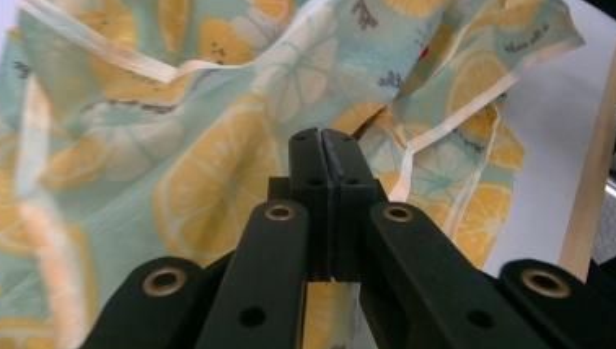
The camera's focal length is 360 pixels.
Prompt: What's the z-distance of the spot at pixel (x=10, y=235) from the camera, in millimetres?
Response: 114 mm or so.

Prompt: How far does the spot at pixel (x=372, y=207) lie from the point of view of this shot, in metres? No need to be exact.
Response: Maybe 0.08 m.

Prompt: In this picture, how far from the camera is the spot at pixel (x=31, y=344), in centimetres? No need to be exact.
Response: Around 11 cm.

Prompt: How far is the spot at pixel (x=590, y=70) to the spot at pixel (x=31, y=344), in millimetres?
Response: It comes to 431 mm.

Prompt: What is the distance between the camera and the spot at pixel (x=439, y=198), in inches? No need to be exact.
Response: I'd estimate 7 in.

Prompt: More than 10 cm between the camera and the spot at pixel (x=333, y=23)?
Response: Yes

